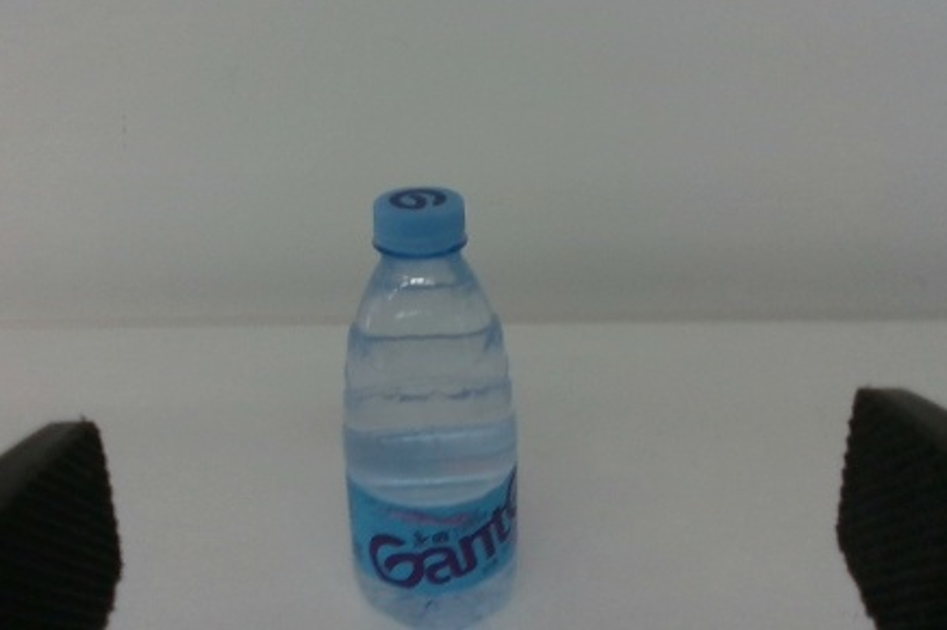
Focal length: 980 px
In the photo, the bottle seen at (431, 413) is found to the left of the gripper.
The forward offset of the bottle seen at (431, 413) from the gripper's fingertips along the gripper's axis is 0.192 m.
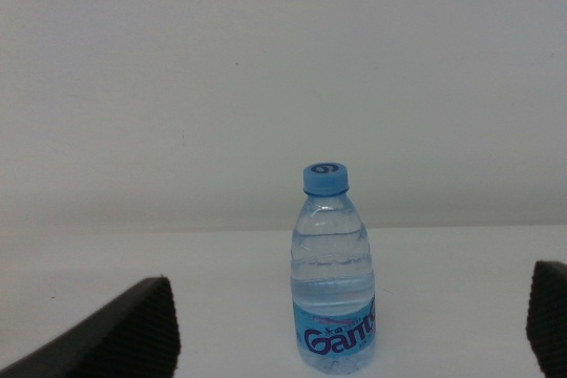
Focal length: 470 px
The forward offset of the bottle seen at (332, 268) from the gripper's fingertips along the gripper's axis is 0.193 m.
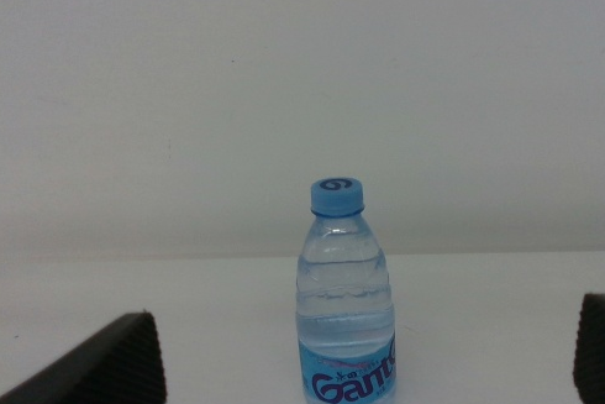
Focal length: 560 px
The forward offset of the bottle seen at (345, 305) from the gripper's fingertips along the gripper's axis is 0.193 m.
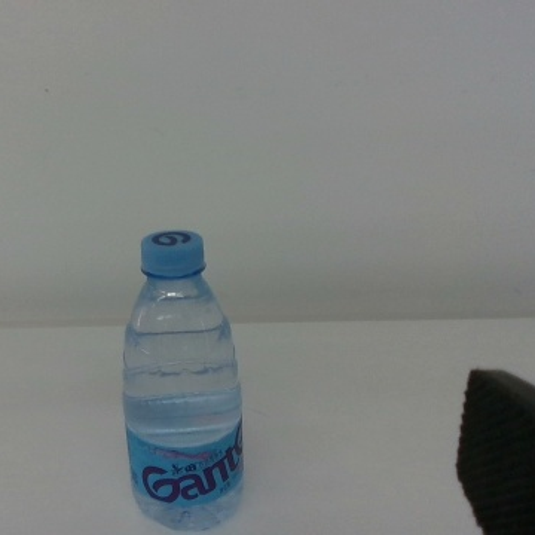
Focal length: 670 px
The forward offset of the bottle seen at (182, 384) from the gripper's fingertips along the gripper's axis is 0.193 m.
